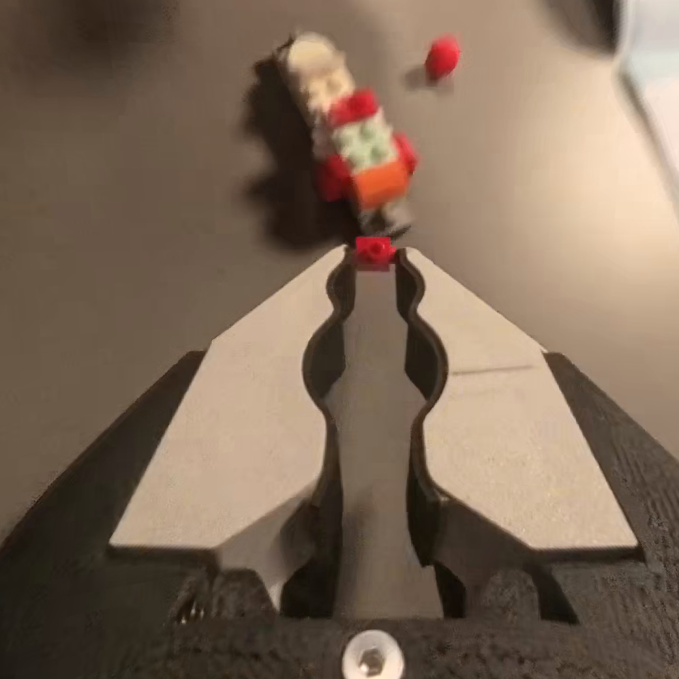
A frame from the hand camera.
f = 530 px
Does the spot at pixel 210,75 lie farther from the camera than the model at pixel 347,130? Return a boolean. true
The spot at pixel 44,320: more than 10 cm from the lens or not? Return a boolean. true
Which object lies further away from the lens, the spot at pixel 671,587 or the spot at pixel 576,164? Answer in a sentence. The more distant is the spot at pixel 576,164.
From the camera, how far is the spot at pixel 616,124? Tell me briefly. 18.8 cm, roughly.
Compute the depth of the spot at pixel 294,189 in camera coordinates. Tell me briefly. Estimated at 17.4 cm.
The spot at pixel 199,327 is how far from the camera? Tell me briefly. Looks like 16.2 cm.
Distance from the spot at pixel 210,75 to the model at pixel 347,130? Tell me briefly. Close to 6.1 cm.
